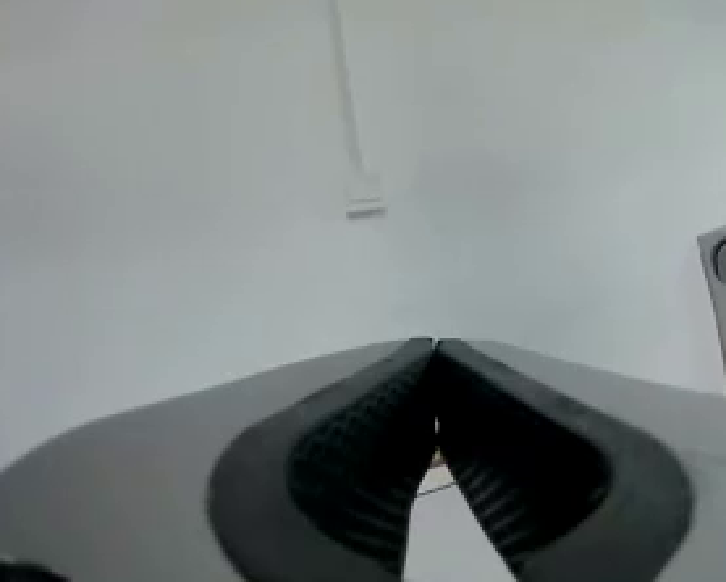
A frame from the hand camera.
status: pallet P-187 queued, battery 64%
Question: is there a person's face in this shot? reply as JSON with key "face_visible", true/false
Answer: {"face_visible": false}

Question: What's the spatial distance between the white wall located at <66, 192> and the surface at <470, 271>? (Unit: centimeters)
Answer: 79.3 centimetres

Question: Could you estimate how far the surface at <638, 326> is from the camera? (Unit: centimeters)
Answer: 87.5 centimetres

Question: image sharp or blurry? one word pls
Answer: Blurry

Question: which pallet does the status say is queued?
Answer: P-187

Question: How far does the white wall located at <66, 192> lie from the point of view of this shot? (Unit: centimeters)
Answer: 66.1 centimetres

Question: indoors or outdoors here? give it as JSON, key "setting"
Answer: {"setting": "indoors"}

